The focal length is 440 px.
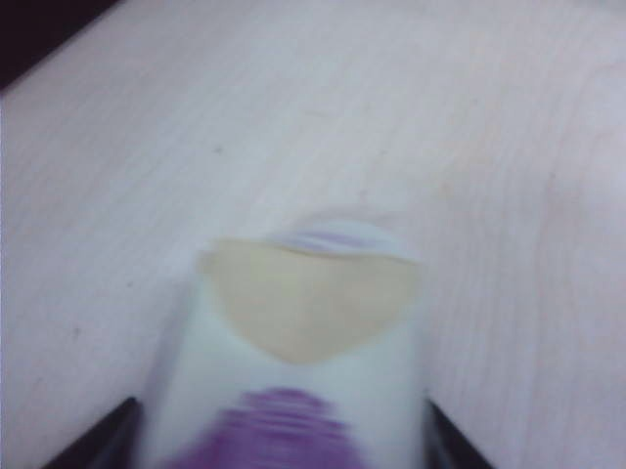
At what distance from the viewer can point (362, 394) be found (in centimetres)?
10.4

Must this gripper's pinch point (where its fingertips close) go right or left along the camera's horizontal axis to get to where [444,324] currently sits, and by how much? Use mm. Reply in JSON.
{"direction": "right", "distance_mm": 43}

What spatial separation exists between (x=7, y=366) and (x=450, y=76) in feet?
0.592

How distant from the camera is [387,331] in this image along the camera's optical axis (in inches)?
4.61

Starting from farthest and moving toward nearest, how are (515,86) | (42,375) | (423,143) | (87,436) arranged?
1. (515,86)
2. (423,143)
3. (42,375)
4. (87,436)

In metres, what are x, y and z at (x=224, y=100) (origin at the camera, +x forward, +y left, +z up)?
(0.167, 0.036, 0.051)

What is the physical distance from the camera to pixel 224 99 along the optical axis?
16.7 cm

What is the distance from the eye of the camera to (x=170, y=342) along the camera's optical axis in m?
0.115

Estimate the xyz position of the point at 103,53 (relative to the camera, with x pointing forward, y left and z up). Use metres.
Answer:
(0.177, 0.086, 0.072)

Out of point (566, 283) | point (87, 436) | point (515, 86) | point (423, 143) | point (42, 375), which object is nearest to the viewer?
point (87, 436)

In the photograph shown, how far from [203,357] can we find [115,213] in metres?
0.057

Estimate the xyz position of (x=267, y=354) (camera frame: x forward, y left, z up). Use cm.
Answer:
(10.7, 1.3, -2.9)

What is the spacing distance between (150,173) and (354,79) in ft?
0.290

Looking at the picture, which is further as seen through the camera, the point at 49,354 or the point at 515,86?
the point at 515,86

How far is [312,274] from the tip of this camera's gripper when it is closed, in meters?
0.040

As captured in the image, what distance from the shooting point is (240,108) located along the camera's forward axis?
165 millimetres

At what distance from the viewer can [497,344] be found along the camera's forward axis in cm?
12.1

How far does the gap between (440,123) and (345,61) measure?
0.049 m

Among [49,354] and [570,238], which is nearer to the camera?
[49,354]

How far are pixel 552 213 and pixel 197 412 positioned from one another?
0.124 metres

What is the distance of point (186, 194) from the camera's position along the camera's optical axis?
0.464ft

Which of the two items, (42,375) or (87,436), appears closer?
(87,436)

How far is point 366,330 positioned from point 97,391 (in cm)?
6.7

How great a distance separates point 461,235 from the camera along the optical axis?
0.461 feet

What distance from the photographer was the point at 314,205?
0.469 ft

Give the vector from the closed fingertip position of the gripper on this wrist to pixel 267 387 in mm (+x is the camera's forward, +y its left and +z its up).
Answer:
(6, 3, 3)
